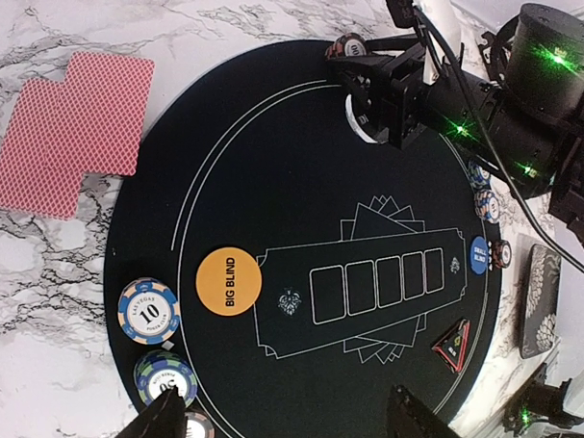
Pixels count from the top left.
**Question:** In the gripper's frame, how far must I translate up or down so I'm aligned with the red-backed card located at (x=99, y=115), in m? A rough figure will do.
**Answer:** 0.09 up

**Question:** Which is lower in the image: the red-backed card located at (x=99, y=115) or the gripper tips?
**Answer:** the gripper tips

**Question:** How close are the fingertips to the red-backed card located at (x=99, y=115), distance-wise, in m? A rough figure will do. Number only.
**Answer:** 0.20

